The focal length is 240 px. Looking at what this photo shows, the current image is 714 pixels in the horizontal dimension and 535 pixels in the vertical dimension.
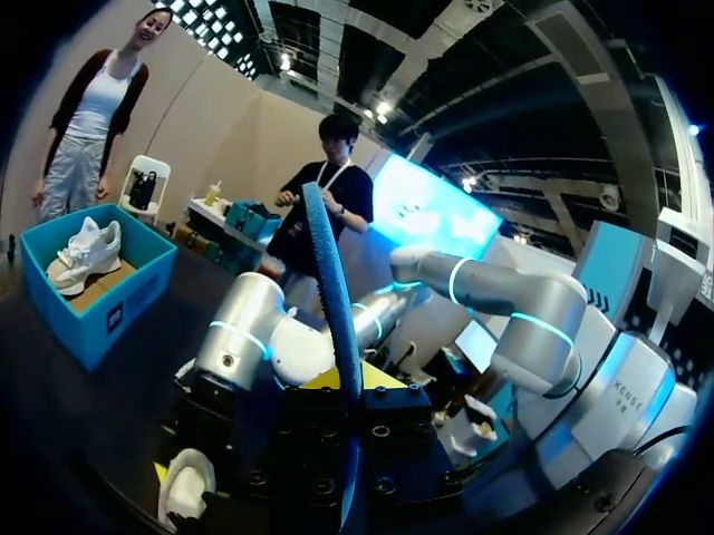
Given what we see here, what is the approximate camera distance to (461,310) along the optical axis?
235.0 centimetres

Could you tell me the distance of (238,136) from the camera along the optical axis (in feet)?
6.21

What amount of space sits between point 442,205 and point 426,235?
259 mm

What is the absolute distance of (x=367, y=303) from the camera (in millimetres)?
537

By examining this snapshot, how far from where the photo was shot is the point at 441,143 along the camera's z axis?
16.523 ft

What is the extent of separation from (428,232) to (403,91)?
4.39m

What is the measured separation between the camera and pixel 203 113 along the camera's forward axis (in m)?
1.51

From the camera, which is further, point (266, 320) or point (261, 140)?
point (261, 140)

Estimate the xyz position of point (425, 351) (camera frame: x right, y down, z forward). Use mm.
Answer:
(792, 884, 2470)

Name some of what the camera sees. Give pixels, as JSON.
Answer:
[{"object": "insole", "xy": [329, 290]}]

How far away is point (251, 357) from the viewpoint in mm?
300

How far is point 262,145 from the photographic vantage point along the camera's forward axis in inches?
76.30

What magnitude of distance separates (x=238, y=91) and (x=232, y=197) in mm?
1147

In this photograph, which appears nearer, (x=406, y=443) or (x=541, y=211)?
(x=406, y=443)

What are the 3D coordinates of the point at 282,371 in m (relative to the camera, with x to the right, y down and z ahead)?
(-0.109, 0.150, 0.324)

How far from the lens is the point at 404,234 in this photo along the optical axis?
1751mm

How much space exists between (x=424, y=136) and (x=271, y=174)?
14.974 feet

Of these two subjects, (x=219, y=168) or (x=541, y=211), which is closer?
(x=219, y=168)
